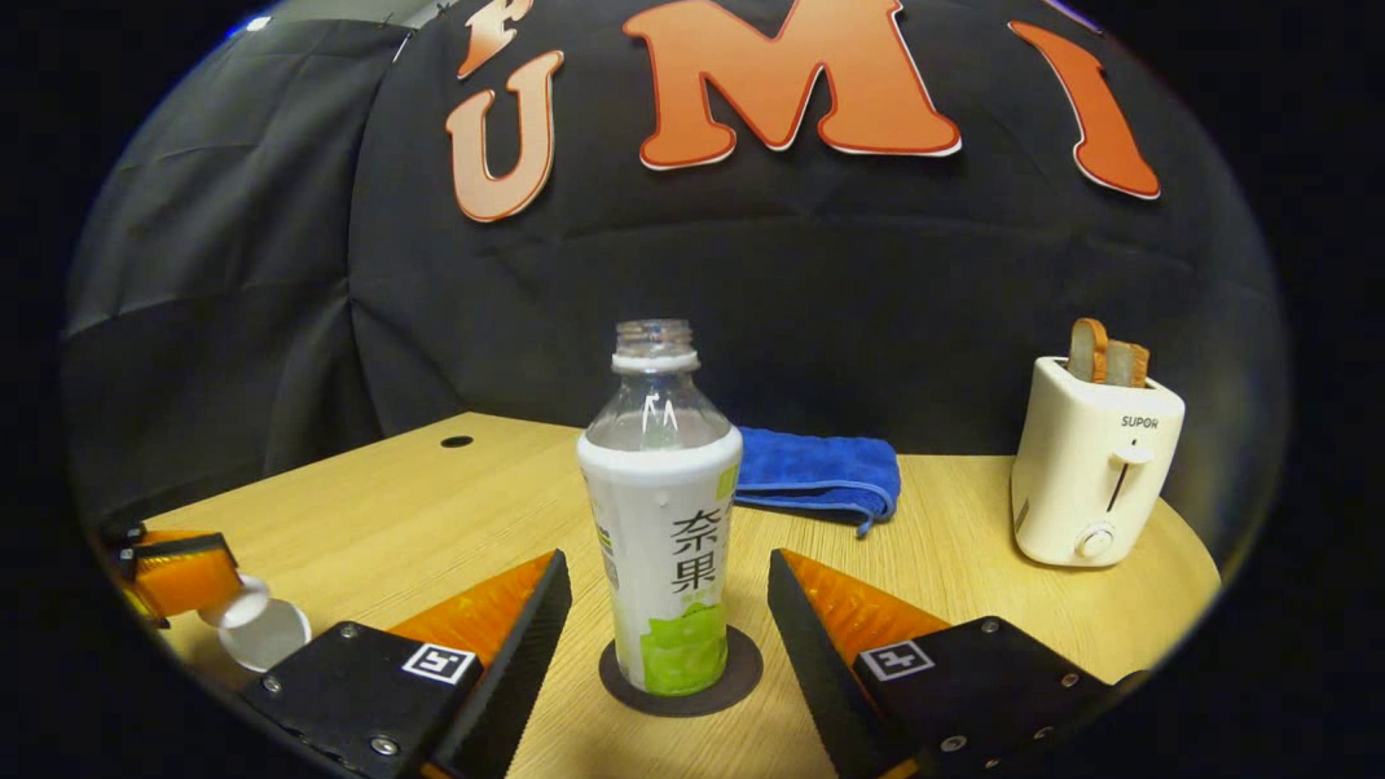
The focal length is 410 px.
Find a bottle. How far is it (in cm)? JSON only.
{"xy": [660, 514], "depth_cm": 11.8}
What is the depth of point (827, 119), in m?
0.31
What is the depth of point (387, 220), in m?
0.66
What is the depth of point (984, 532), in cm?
25.3
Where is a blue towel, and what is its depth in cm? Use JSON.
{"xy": [822, 472], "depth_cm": 34.0}
